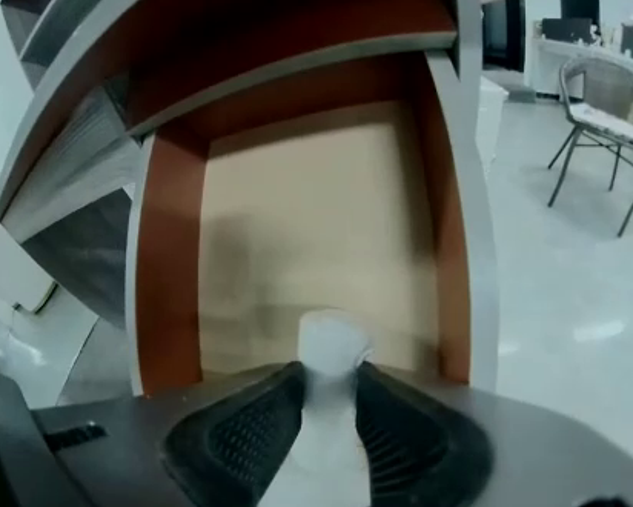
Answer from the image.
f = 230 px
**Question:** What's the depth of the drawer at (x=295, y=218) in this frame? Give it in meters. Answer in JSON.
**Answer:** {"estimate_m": 0.150}

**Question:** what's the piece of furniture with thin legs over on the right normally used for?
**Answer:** sitting on

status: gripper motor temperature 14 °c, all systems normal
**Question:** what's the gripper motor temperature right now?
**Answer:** 14 °c

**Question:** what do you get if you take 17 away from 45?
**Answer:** taking 17 away from 45 leaves 28.

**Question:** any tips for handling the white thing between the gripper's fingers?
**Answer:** keep a steady, gentle grip

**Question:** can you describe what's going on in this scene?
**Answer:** a gripper with black fingers is holding a white object over an open drawer with reddish-brown sides and a beige bottom. the room around it has a pale, shiny floor, and there's a chair off to the right.

